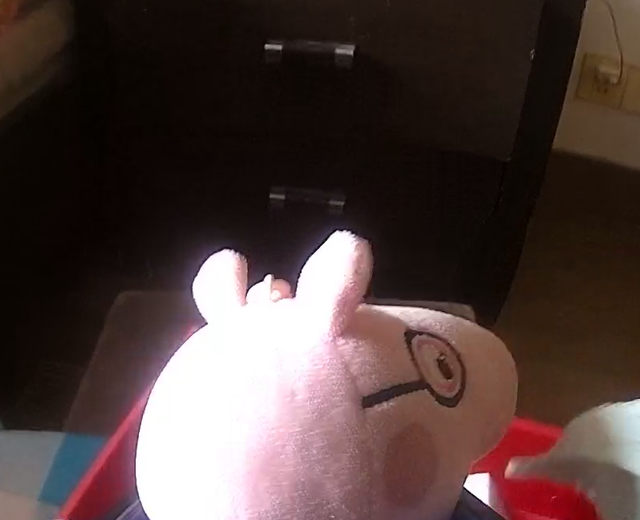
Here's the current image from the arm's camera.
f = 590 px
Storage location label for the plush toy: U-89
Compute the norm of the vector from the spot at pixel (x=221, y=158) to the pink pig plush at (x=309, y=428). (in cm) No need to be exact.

~63 centimetres

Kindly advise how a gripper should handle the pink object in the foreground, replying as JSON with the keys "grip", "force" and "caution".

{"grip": "close around the soft head or body", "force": "gentle", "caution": "avoid pulling on the ears"}

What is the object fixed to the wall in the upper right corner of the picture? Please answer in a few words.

An electrical wall socket.

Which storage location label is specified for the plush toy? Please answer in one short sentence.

The specified storage location label is U-89.

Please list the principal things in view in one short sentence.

The view contains a pink pig plush, a red container, a dark piece of furniture with two handles, and a wall socket with a cord.

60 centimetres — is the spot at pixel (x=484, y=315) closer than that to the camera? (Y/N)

N

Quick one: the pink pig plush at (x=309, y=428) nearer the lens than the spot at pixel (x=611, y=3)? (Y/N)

Y

